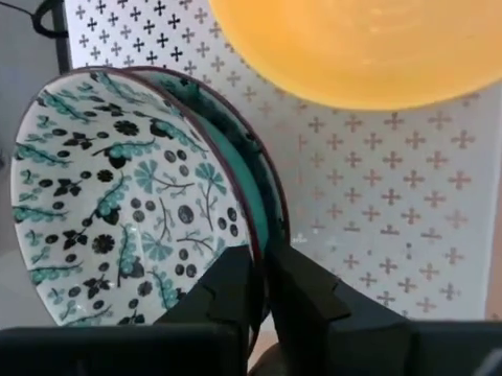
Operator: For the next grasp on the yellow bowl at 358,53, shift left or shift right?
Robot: Right.
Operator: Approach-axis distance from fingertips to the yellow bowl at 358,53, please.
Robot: 4.7 centimeters.
